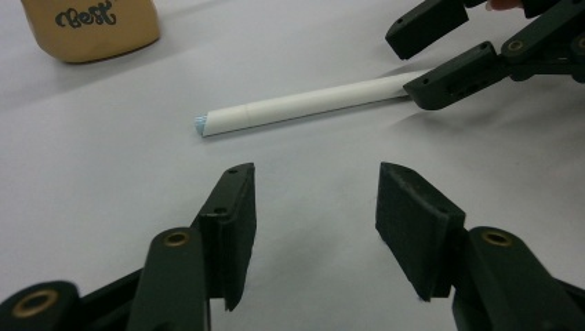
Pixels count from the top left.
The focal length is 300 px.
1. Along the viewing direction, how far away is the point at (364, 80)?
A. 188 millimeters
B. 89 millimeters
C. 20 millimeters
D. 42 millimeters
A
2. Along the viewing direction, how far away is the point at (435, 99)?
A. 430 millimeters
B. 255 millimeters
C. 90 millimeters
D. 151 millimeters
D
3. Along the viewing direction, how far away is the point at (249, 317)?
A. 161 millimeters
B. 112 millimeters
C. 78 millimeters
B
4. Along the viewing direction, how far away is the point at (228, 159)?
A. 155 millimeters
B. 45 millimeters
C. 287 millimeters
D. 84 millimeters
A
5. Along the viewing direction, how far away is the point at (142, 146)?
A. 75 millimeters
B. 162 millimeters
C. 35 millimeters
B
